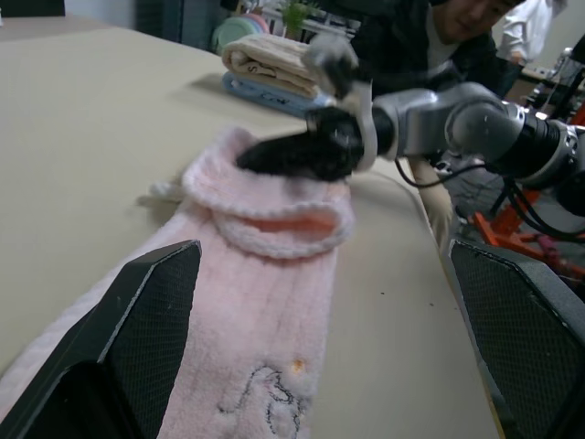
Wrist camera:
Let me know the depth of the point at x=420, y=37. Answer in m. A rough figure will do. Answer in a sentence.
Answer:
Looking through the camera, the point at x=420, y=37 is about 1.01m away.
How much is the distance from the point at x=420, y=37 to the point at x=265, y=351, in m? A rough figure will do. Answer in a sentence.
Answer:
The direct distance between the point at x=420, y=37 and the point at x=265, y=351 works out to 1.08m.
Tell me the distance from the viewpoint to the point at x=265, y=351. Answer in m. A rough figure will do. Answer in a sentence.
Answer:
The image puts the point at x=265, y=351 at a depth of 0.19m.
Estimate the camera's range to the point at x=560, y=287. Answer in m. A rough figure will do. Answer in a sentence.
Answer:
The point at x=560, y=287 is at a depth of 0.07m.
From this vantage point, how far off is the point at x=503, y=358, in m? A rough figure will do. Answer in a sentence.
Answer:
Along the camera's viewing axis, the point at x=503, y=358 is 0.08m out.
